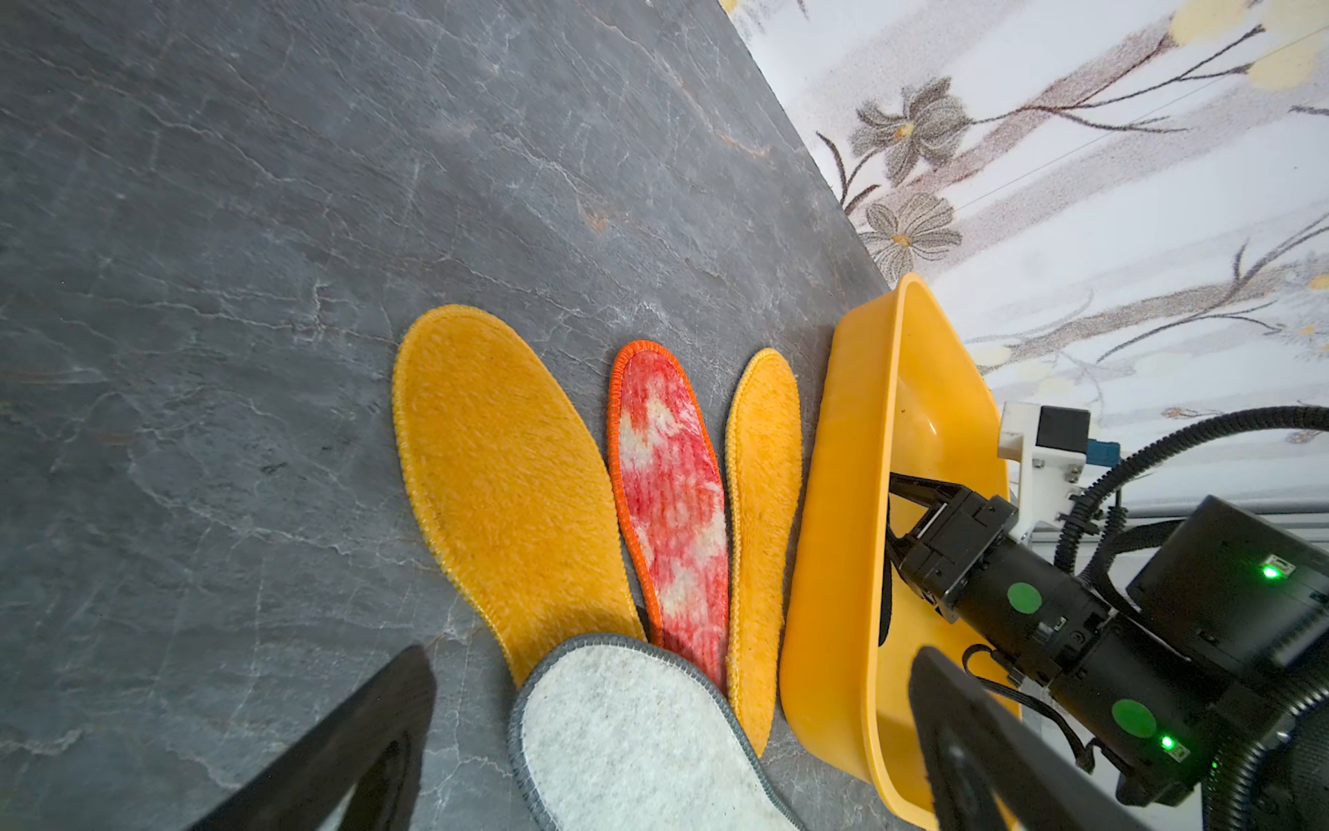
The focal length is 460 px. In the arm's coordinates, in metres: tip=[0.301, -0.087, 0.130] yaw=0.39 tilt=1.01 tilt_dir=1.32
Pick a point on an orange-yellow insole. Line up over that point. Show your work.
Orange-yellow insole: pixel (505, 474)
Spot straight below the gripper: (466, 616)
Offset right in the picture: about 0.007 m
Offset up in the picture: about 0.050 m
Picture right, in the arm's axes = (cos(yaw), sin(yaw)) = (cos(0.39), sin(0.39)) = (0.925, 0.380)
Picture up, in the arm's axes = (-sin(yaw), cos(yaw)) = (-0.380, 0.925)
Move = offset right * picture right + offset up * picture up = 0.007 * (0.925, 0.380) + 0.050 * (-0.380, 0.925) = (-0.013, 0.049) m
Goal = tip + move = (0.301, -0.087) + (-0.013, 0.049) = (0.288, -0.038) m
Length of the move = sqrt((-0.013)^2 + 0.049^2) = 0.051 m
Lined up already (within 0.02 m)? 0.051 >= 0.02, so no
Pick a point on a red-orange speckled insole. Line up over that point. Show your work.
Red-orange speckled insole: pixel (666, 471)
Spot straight below the gripper: (466, 616)
Offset right in the picture: about 0.093 m
Offset up in the picture: about 0.060 m
Picture right, in the arm's axes = (cos(yaw), sin(yaw)) = (cos(0.39), sin(0.39)) = (0.925, 0.380)
Picture up, in the arm's axes = (-sin(yaw), cos(yaw)) = (-0.380, 0.925)
Move = offset right * picture right + offset up * picture up = 0.093 * (0.925, 0.380) + 0.060 * (-0.380, 0.925) = (0.063, 0.091) m
Goal = tip + move = (0.301, -0.087) + (0.063, 0.091) = (0.364, 0.004) m
Length of the move = sqrt(0.063^2 + 0.091^2) = 0.111 m
Lined up already (within 0.02 m)? 0.111 >= 0.02, so no
